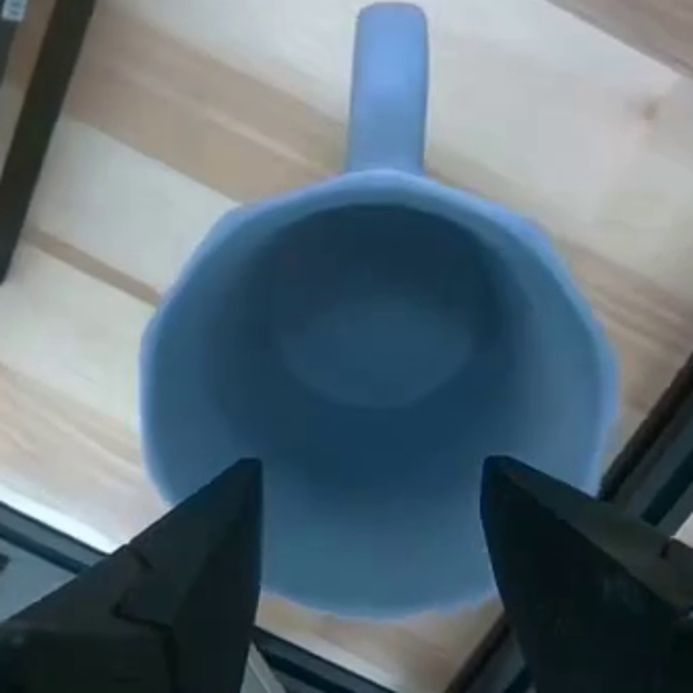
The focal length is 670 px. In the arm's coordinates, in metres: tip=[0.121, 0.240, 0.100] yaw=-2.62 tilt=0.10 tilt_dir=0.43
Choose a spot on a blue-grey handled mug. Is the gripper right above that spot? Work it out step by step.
Blue-grey handled mug: at (377, 350)
Going straight down, the gripper lands at: (376, 320)
Error right in the image ≈ 0.000 m
Error up in the image ≈ -0.009 m
Image right, in the arm's axes = (cos(yaw), sin(yaw)) = (cos(-2.62), sin(-2.62)) = (-0.867, -0.498)
Image up, in the arm's axes = (-sin(yaw), cos(yaw)) = (0.498, -0.867)
Move = error right · image right + error up · image up = 0.000 · (-0.867, -0.498) + (-0.009) · (0.498, -0.867) = (-0.004, 0.008) m
Target = tip + move = (0.121, 0.240) + (-0.004, 0.008) = (0.117, 0.248) m
Distance to move = √((-0.004)² + 0.008²) = 0.009 m
Lined up (within 0.02 m)? 0.009 < 0.02, so yes
